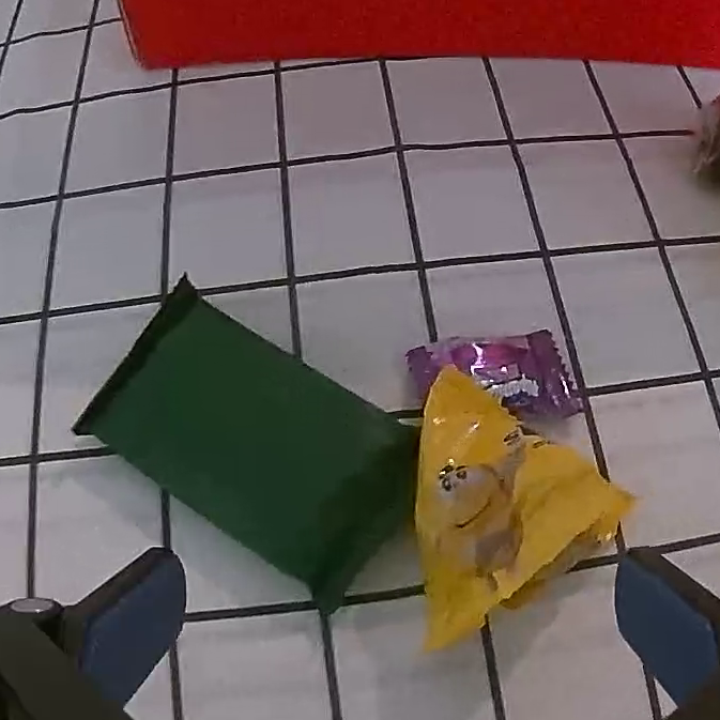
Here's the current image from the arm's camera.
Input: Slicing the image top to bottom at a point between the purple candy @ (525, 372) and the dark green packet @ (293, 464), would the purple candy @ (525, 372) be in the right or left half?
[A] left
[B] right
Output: B
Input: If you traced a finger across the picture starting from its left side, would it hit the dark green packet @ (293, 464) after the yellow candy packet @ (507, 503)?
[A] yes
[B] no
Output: B
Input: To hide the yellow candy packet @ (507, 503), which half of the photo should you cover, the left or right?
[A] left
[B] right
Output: B
